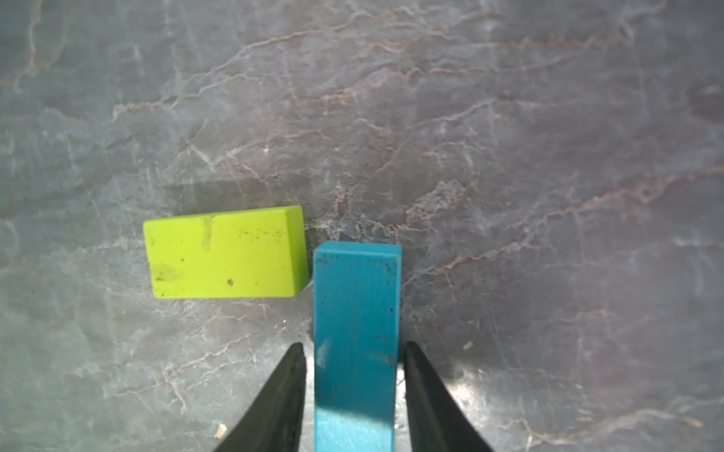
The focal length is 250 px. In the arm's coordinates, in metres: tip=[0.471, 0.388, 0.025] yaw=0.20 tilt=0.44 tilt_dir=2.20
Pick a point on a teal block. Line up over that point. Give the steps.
Teal block: at (356, 313)
Spot straight below the gripper: (357, 363)
Offset right in the picture ≈ 0.000 m
Offset up in the picture ≈ 0.022 m
Picture right, in the arm's axes = (cos(yaw), sin(yaw)) = (cos(0.20), sin(0.20)) = (0.980, 0.199)
Picture up, in the arm's axes = (-sin(yaw), cos(yaw)) = (-0.199, 0.980)
Move = offset right · picture right + offset up · picture up = 0.000 · (0.980, 0.199) + 0.022 · (-0.199, 0.980) = (-0.004, 0.022) m
New position = tip + move = (0.471, 0.388) + (-0.004, 0.022) = (0.467, 0.410) m
Distance to move = √((-0.004)² + 0.022²) = 0.022 m
Lined up before the move (within 0.02 m)? 0.022 ≥ 0.02, so no
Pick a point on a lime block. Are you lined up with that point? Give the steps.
Lime block: at (226, 254)
Spot straight below the gripper: (357, 363)
Offset right in the picture ≈ -0.047 m
Offset up in the picture ≈ 0.038 m
Picture right, in the arm's axes = (cos(yaw), sin(yaw)) = (cos(0.20), sin(0.20)) = (0.980, 0.199)
Picture up, in the arm's axes = (-sin(yaw), cos(yaw)) = (-0.199, 0.980)
Move = offset right · picture right + offset up · picture up = -0.047 · (0.980, 0.199) + 0.038 · (-0.199, 0.980) = (-0.054, 0.028) m
New position = tip + move = (0.471, 0.388) + (-0.054, 0.028) = (0.417, 0.416) m
Distance to move = √((-0.054)² + 0.028²) = 0.061 m
Lined up (within 0.02 m)? 0.061 ≥ 0.02, so no
